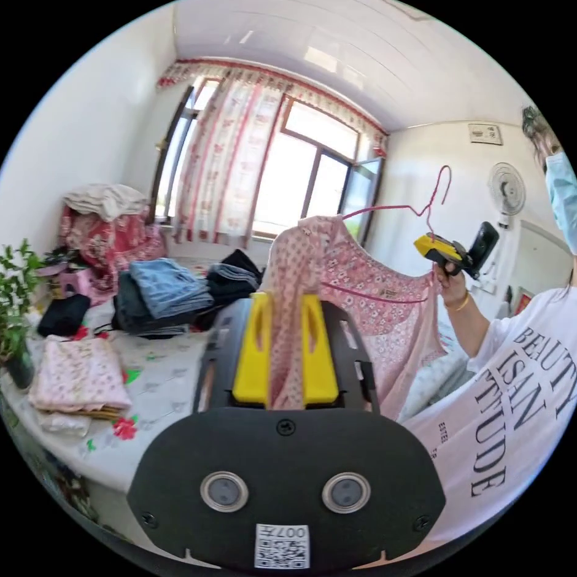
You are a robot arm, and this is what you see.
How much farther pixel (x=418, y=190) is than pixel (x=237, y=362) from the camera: one hundred fifty-six centimetres.
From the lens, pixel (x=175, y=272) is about eighty centimetres away.
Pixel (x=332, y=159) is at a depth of two hundred twenty-six centimetres.
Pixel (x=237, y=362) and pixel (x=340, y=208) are two hundred ninety-seven centimetres apart.
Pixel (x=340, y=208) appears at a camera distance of two hundred fifty-eight centimetres.
